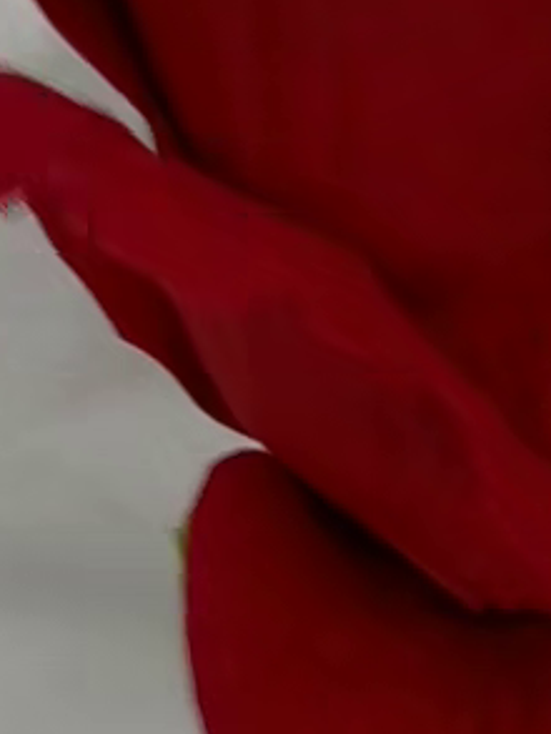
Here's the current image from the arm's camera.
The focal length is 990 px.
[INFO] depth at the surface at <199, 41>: 0.105 m
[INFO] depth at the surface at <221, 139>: 0.107 m
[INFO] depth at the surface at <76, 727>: 0.122 m
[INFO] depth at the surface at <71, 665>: 0.120 m
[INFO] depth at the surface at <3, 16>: 0.105 m
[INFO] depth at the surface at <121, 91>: 0.108 m
